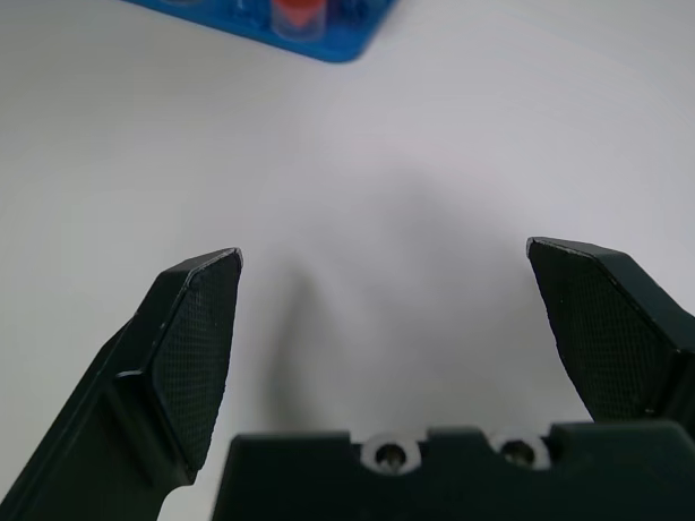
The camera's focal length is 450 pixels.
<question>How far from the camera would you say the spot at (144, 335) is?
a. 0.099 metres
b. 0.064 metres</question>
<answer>b. 0.064 metres</answer>
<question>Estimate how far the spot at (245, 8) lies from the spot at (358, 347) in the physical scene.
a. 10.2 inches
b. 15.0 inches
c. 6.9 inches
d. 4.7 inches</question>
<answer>c. 6.9 inches</answer>
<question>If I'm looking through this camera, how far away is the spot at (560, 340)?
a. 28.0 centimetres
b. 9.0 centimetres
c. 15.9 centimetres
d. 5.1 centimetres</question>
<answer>b. 9.0 centimetres</answer>
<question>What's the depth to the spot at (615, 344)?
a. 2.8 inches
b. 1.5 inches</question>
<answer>a. 2.8 inches</answer>
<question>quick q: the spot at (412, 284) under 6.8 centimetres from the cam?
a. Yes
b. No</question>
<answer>b. No</answer>
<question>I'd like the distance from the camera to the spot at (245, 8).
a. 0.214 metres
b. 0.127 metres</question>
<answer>a. 0.214 metres</answer>
